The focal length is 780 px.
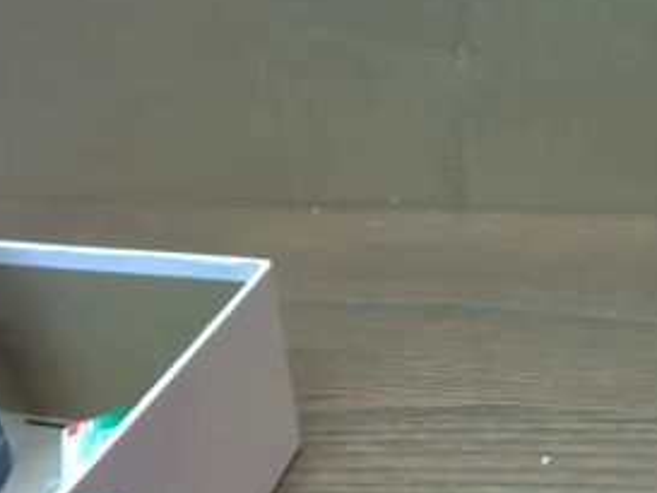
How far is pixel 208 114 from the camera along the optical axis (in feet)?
2.181

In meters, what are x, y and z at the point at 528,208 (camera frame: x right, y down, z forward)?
(0.160, -0.031, 0.606)

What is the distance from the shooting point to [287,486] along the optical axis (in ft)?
1.218

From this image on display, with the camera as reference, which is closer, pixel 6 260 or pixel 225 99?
pixel 6 260

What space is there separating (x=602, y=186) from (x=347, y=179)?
0.206m

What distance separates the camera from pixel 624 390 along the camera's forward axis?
15.54 inches

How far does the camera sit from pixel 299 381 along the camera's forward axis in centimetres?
44.7

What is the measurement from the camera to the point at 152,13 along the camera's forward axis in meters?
0.639

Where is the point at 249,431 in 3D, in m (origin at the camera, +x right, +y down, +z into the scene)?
(-0.031, 0.078, 0.341)

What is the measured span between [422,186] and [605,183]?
14.6 centimetres

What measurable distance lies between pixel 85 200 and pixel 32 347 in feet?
1.089

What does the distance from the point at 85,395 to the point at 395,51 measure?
322 mm

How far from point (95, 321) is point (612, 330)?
0.282 m

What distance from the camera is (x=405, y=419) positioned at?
15.83 inches

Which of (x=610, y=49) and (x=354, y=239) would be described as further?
(x=354, y=239)

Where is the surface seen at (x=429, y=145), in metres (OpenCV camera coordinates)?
(0.081, -0.079, 0.611)

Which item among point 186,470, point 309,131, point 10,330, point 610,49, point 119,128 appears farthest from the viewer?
point 119,128

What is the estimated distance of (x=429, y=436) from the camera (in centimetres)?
38.7

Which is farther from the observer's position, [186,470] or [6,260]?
[6,260]

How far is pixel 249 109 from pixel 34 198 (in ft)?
0.739

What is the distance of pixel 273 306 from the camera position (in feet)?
1.172

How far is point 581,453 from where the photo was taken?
14.12 inches

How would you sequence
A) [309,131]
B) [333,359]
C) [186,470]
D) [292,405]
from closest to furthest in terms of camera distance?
[186,470], [292,405], [333,359], [309,131]
